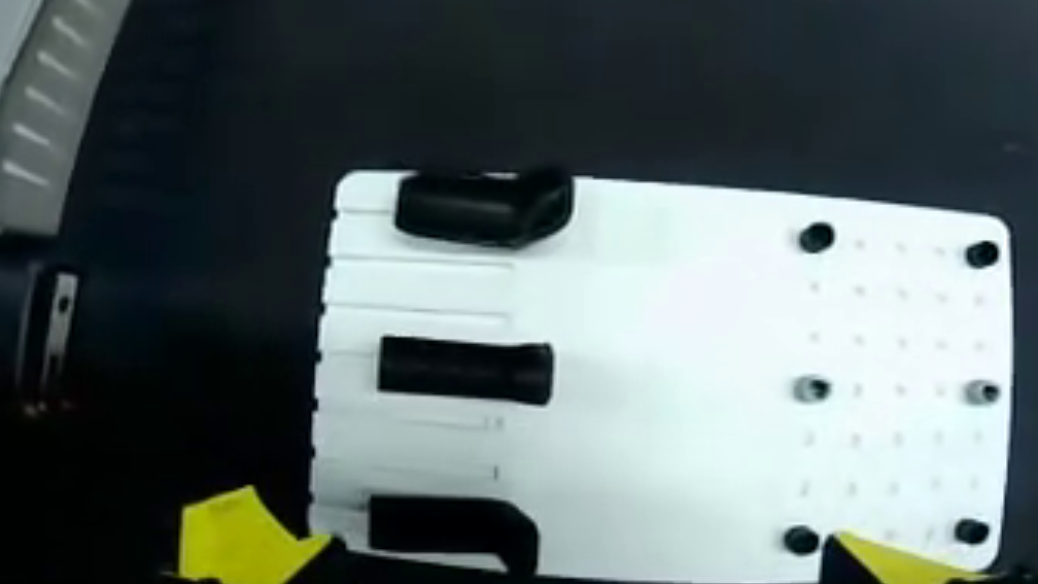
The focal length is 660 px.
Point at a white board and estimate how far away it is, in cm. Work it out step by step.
Pixel: (671, 369)
Edges: (650, 581), (678, 183)
Apparent span = sqrt((678 - 650)^2 + (581 - 183)^2) = 399 px
Physical span ≈ 15.8 cm
Depth = focal length * physical span / apparent span = 660 * 15.8 / 399 = 26.1 cm
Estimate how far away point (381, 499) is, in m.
0.22
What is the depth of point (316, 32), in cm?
27.2
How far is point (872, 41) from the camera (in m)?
0.27
